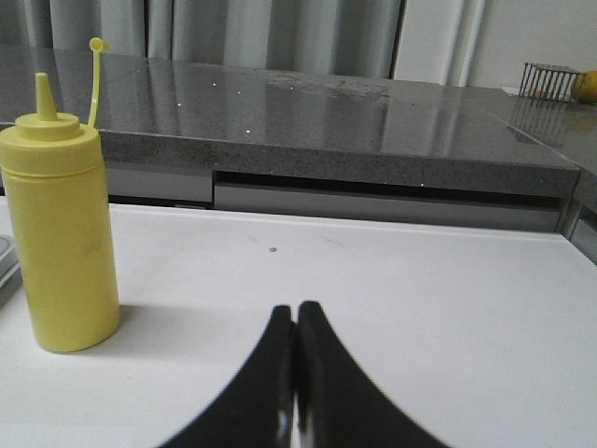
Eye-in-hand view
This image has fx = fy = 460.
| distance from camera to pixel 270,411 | 7.0 centimetres |
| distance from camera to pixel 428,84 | 109.1 centimetres |
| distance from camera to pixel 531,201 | 61.5 centimetres |
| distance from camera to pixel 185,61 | 109.8 centimetres |
